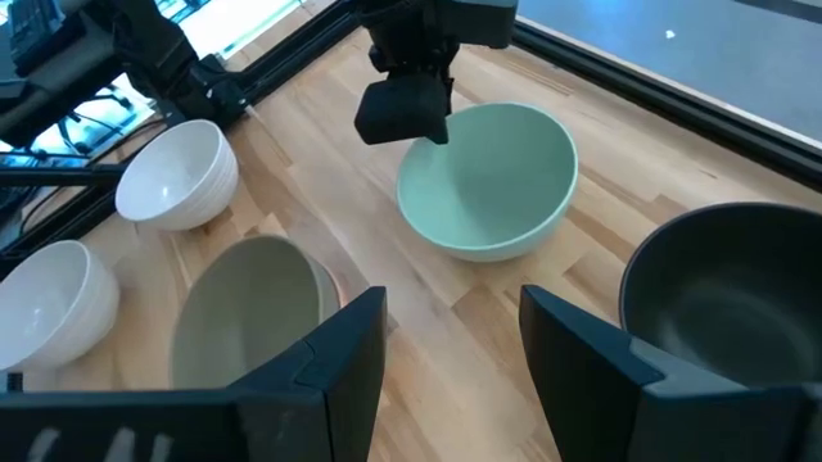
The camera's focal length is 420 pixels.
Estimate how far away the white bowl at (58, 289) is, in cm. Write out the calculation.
Actual size: about 14.6 cm
Edges: (59, 241), (59, 365)
Apparent size = 365 - 241 = 124 px
Distance = focal length * actual size / apparent size = 420 * 14.6 / 124 = 49.5 cm
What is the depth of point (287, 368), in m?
0.064
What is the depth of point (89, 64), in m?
0.817
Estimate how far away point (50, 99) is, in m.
0.804
